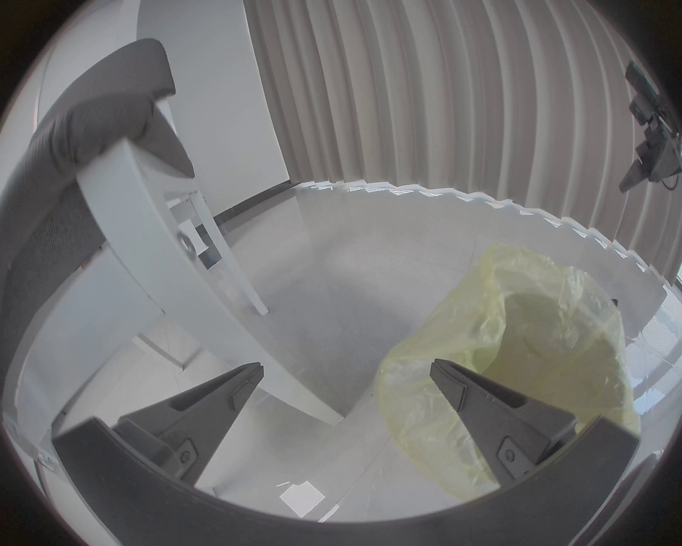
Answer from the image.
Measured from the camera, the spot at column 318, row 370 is thirty-eight centimetres away.
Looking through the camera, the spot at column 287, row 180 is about one hundred eighty-three centimetres away.
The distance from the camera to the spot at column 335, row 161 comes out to one hundred forty centimetres.
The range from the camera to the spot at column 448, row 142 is eighty-five centimetres.
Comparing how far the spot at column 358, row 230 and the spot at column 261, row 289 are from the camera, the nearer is the spot at column 261, row 289.
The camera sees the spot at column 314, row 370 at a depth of thirty-nine centimetres.
